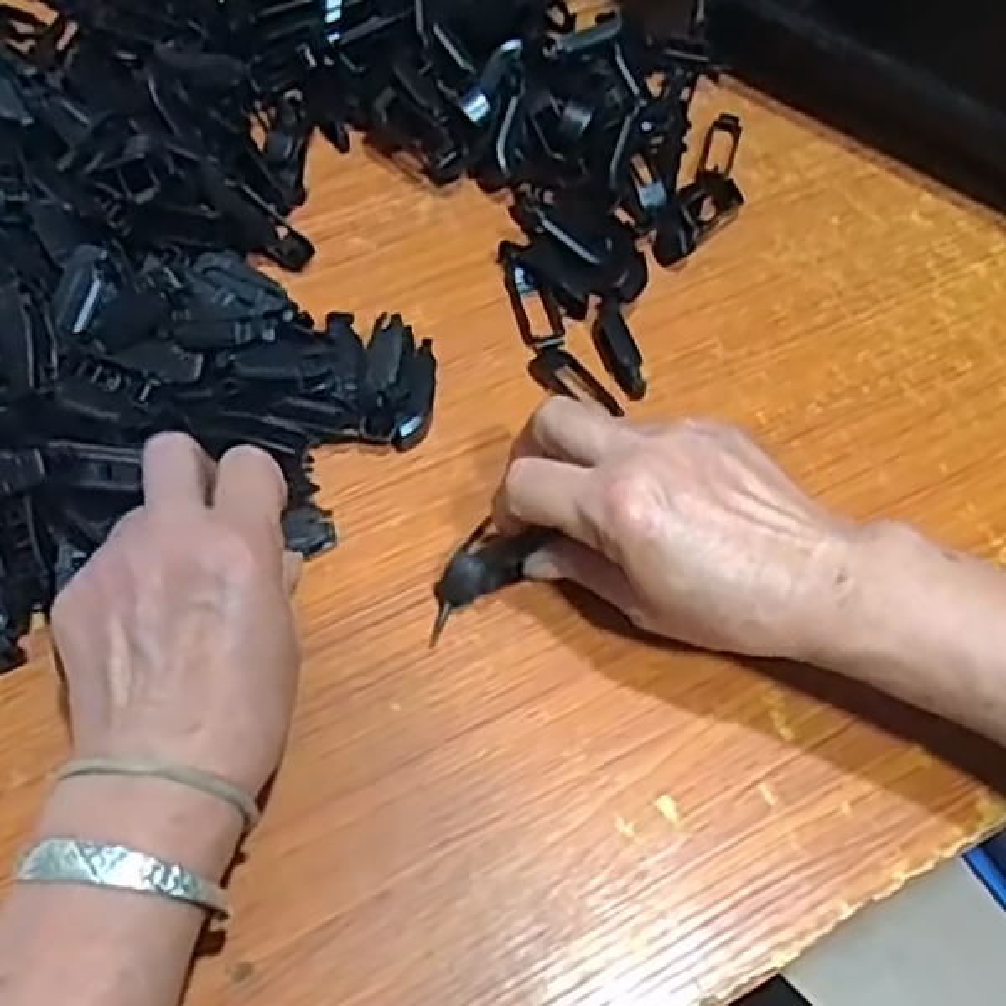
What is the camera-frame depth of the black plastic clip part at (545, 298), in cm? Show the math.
Edge pixels: (504, 240), (540, 353)
Actual span across the view ≈ 5.8 cm
Span in the image = √((540 - 504)² + (353 - 240)²) = 119 px
Focal length ≈ 1020 px
Distance = focal length × actual span / span in the image = 1020 × 5.8 / 119 = 49.7 cm
